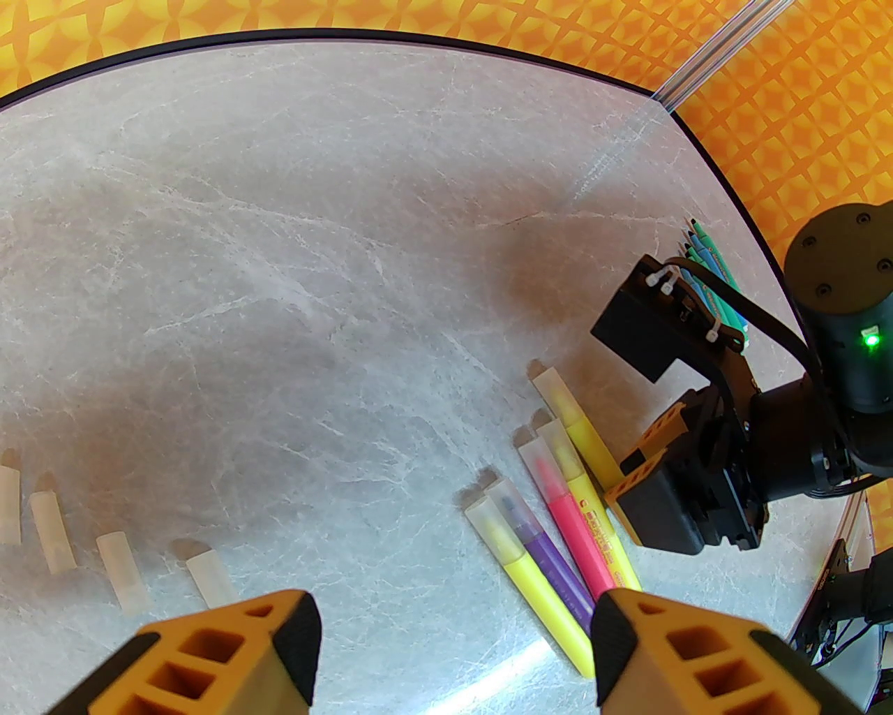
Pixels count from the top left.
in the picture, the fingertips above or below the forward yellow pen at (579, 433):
below
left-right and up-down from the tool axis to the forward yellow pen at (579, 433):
right: 91 millimetres; down: 70 millimetres
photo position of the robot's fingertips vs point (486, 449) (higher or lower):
lower
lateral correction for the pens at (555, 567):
right
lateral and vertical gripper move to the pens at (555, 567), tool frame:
right: 68 millimetres; down: 111 millimetres
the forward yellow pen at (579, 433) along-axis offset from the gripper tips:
158 millimetres
